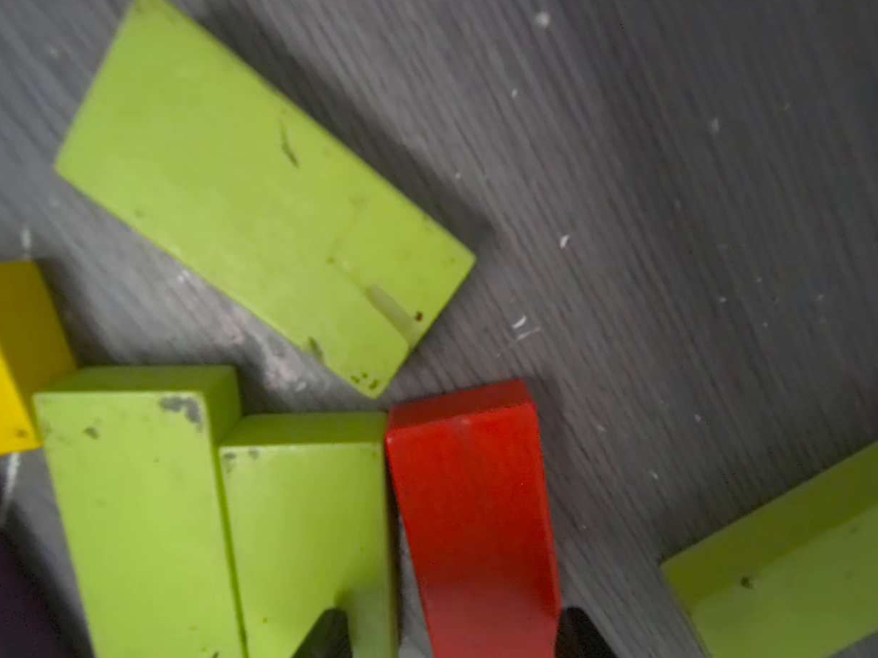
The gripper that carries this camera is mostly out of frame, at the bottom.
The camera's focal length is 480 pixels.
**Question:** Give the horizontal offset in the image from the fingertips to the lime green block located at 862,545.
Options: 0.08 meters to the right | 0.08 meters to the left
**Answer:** 0.08 meters to the right

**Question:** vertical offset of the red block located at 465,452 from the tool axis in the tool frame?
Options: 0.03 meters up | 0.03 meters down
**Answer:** 0.03 meters up

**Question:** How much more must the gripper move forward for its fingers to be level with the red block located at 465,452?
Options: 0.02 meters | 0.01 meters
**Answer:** 0.01 meters

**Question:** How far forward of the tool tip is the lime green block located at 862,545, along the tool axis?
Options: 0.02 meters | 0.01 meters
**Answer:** 0.01 meters

